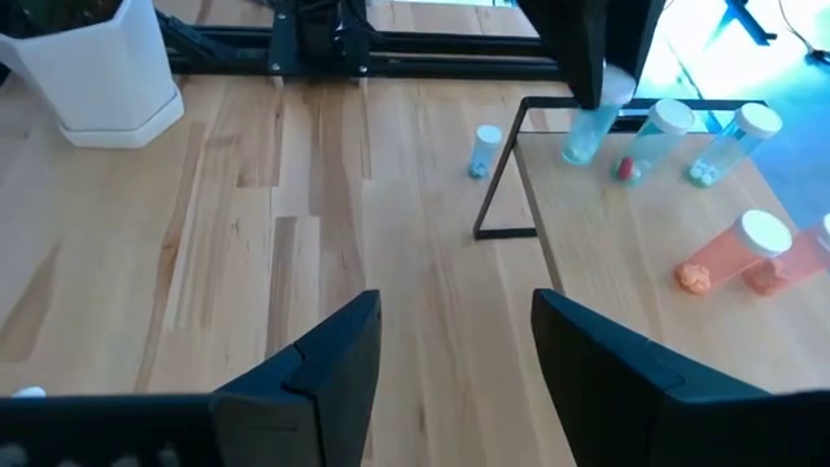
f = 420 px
**Question:** will need to grip the orange-pink bottle at [756, 239], how wide is it
In mm, please. No need to be exact.
**Answer:** 25 millimeters

**Question:** In this picture, how far from the camera is the orange-pink bottle at [756, 239]? In mm, please. No need to be exact.
**Answer:** 216 millimeters

